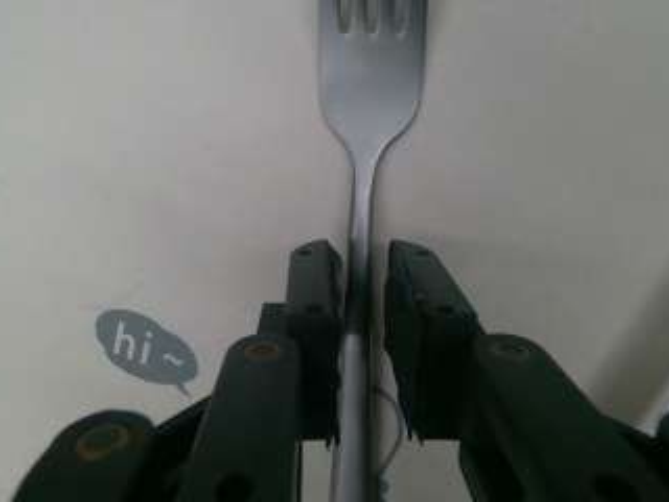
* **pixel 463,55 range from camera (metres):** 0.104
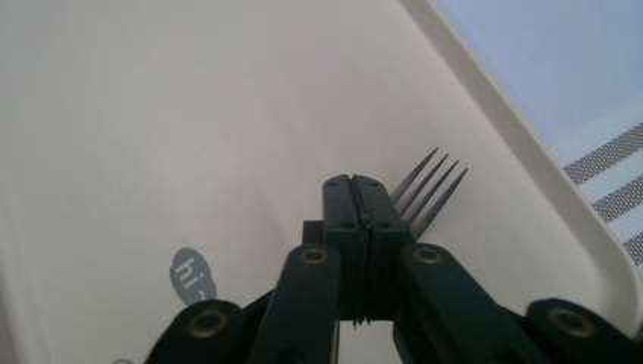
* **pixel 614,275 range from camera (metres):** 0.151
